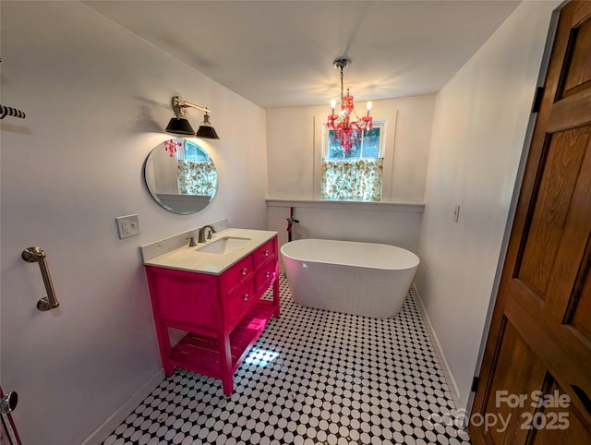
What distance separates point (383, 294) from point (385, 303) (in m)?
0.11

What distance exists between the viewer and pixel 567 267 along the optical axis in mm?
727

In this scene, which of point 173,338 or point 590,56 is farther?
point 173,338

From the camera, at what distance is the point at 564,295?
0.73 m

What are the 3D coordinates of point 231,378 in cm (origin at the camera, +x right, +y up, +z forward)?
(-43, -104, 150)

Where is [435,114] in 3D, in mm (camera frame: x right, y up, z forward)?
(1501, 1164, 2398)

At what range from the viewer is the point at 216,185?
2.03 meters

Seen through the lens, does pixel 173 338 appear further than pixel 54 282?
Yes

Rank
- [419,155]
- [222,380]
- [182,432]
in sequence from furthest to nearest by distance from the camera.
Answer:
1. [419,155]
2. [222,380]
3. [182,432]

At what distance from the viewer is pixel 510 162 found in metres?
1.04

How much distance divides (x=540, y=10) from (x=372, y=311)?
2.23 m

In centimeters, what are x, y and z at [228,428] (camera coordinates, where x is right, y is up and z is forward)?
(-39, -121, 131)

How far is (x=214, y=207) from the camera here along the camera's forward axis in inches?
81.2

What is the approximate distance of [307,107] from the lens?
109 inches

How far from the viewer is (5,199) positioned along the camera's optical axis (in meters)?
0.86

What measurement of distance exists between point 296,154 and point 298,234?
1.10 meters

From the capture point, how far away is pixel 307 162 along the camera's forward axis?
9.61ft

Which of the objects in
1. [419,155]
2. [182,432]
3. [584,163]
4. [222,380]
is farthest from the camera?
[419,155]

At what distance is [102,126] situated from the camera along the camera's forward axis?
116cm

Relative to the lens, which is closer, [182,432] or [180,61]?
[182,432]

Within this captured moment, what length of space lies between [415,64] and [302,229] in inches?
83.1

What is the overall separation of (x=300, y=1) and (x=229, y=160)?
57.0 inches

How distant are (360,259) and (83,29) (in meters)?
2.88
